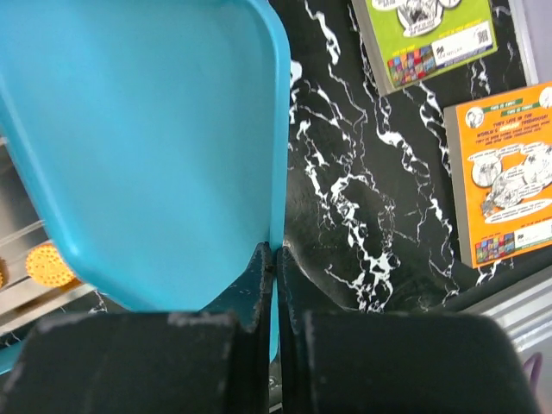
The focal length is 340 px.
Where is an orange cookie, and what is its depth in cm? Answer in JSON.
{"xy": [48, 271], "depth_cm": 34.8}
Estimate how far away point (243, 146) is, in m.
0.135
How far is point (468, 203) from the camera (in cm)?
39.5
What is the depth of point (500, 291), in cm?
45.9
